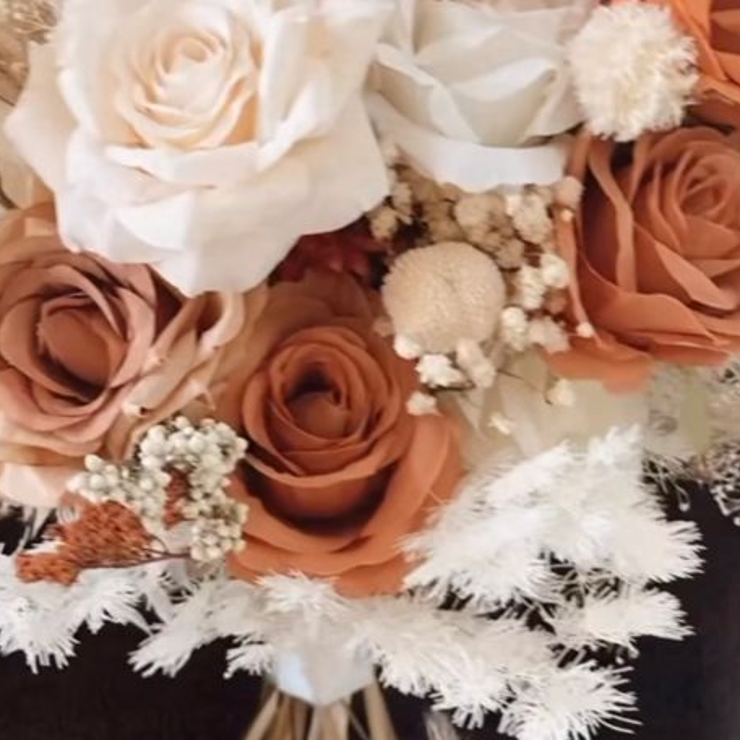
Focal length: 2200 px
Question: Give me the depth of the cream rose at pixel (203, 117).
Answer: 608 mm.

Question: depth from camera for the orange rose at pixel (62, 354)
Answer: 635 mm.

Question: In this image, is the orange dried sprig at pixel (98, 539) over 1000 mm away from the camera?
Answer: No.

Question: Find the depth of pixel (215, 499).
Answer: 635 mm.

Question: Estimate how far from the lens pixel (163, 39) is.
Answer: 621 mm.

